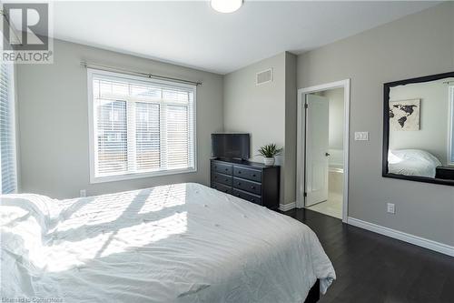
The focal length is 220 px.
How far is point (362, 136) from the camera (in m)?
2.946
